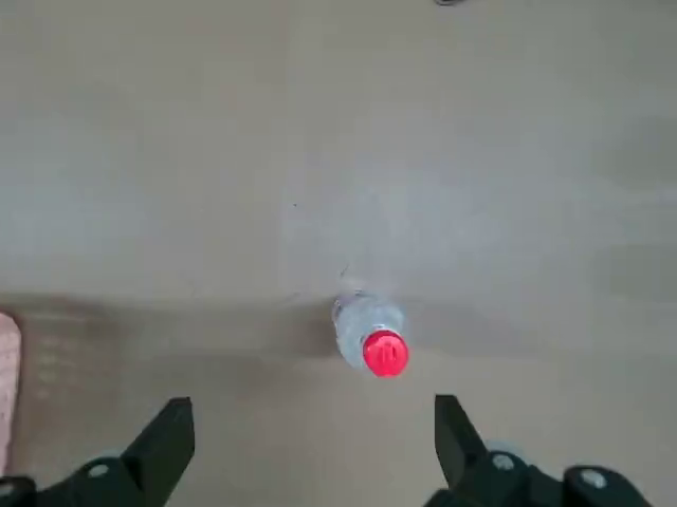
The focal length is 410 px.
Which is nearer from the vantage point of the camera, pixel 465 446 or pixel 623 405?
pixel 465 446

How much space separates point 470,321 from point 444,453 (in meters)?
0.38

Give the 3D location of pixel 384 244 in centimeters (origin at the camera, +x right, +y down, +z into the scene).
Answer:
(5.3, -1.3, 48.8)

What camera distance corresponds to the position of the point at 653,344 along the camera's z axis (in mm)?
490

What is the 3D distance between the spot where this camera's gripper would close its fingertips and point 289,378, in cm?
34.4

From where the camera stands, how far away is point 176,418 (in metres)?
0.13

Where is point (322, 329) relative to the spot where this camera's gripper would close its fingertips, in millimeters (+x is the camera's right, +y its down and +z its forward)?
(-12, 33, 330)

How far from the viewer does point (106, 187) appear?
485 millimetres

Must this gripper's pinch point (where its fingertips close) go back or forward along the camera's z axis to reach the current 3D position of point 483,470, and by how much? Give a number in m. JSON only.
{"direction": "back", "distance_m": 0.062}

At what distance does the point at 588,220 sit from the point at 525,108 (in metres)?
0.16

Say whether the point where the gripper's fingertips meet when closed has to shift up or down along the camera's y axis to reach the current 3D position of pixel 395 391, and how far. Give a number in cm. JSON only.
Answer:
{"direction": "down", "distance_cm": 10.7}

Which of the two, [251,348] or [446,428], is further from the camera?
[251,348]

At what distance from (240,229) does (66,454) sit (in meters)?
0.33

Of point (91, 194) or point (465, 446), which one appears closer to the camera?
point (465, 446)

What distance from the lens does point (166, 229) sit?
0.48 meters

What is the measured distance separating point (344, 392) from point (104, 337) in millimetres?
291

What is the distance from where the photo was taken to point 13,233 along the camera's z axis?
1.581 feet

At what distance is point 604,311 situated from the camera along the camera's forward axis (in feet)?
1.61

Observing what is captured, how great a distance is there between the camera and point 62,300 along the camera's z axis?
481 millimetres

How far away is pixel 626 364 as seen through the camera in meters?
0.49

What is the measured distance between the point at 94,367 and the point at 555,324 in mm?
551

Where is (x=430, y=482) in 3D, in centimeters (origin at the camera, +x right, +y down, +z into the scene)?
(10.7, 26.9, 48.2)

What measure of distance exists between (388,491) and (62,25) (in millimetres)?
681

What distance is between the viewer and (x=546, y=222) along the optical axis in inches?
19.36

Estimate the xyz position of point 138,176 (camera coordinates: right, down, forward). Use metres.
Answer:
(-0.241, -0.094, 0.486)
